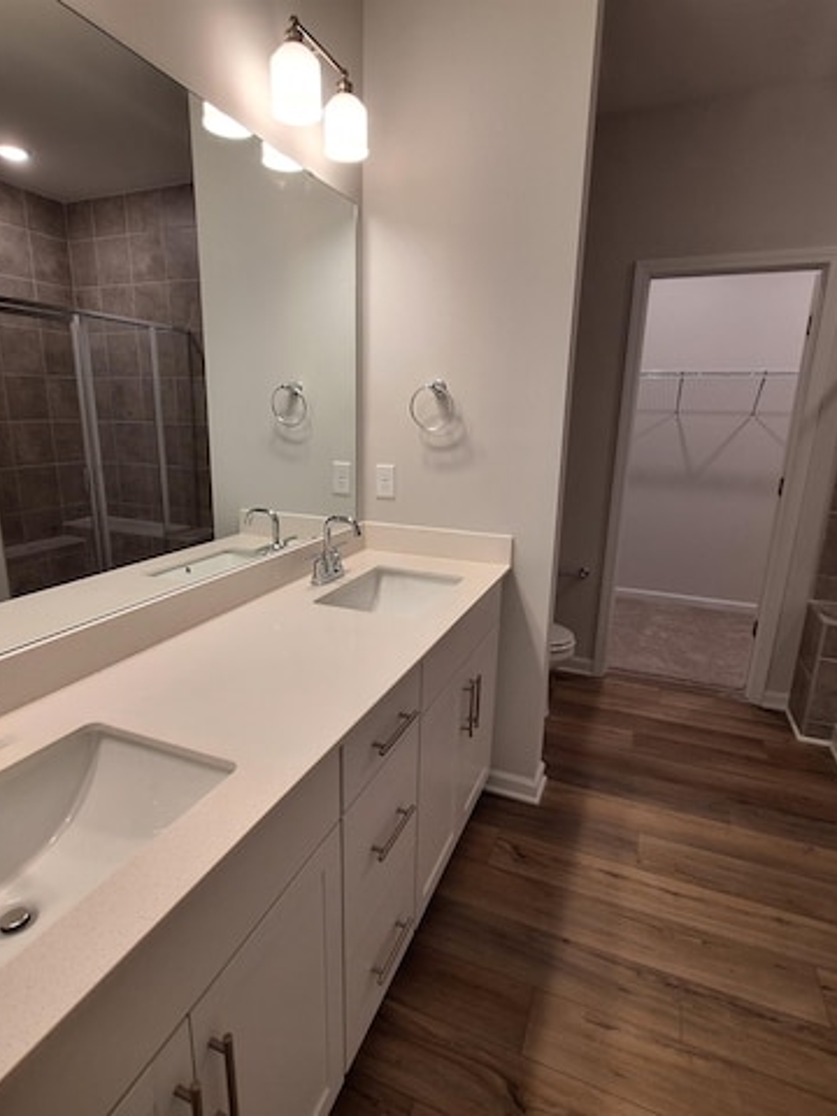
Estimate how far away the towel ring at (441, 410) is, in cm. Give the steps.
Endpoints: (422, 385), (442, 431)
Real size ≈ 16.8 cm
Apparent size = √((442 − 422)² + (431 − 385)²) = 50 px
Focal length ≈ 590 px
Distance = focal length × real size / apparent size = 590 × 16.8 / 50 = 198.2 cm
